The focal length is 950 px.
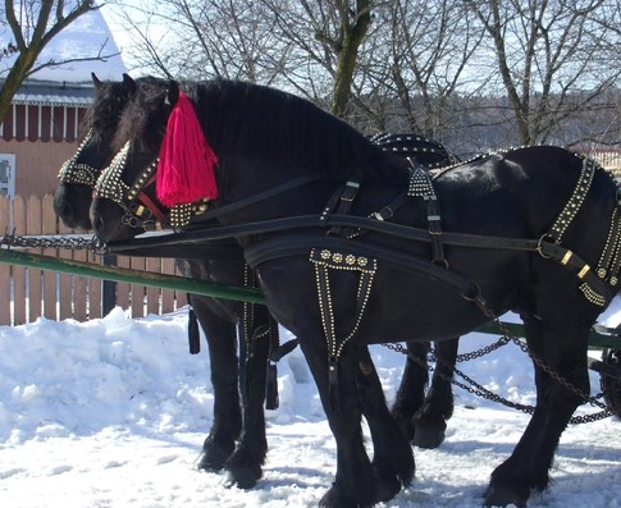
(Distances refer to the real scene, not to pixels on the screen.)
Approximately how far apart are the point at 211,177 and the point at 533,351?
1858 mm

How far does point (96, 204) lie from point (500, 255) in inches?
71.1

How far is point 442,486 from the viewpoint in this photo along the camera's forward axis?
4797mm

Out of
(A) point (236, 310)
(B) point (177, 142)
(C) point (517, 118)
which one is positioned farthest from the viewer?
(C) point (517, 118)

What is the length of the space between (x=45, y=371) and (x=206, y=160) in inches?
130

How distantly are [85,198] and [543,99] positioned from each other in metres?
9.65

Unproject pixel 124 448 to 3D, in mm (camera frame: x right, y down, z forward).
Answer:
(-1112, 1165, 5642)

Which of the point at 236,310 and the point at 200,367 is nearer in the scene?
the point at 236,310

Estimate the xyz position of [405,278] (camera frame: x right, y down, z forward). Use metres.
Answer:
(0.41, 0.11, 4.12)

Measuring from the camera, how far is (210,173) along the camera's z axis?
404cm

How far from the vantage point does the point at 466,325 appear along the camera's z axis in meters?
4.34

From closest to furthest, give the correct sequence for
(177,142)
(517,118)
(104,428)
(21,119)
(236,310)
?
(177,142)
(236,310)
(104,428)
(517,118)
(21,119)

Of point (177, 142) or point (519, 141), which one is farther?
point (519, 141)

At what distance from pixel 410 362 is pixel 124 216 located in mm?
2369

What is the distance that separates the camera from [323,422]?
6.36 meters

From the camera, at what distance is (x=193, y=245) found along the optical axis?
15.0ft

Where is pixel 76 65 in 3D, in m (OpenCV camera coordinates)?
(-4.14, -3.32, 16.80)

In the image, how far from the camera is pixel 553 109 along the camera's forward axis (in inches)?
500

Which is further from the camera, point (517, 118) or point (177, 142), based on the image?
point (517, 118)

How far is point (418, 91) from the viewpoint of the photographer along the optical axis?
42.3 ft

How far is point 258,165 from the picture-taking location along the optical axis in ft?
13.8

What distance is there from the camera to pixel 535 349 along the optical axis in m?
4.75

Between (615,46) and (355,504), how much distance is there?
1054cm
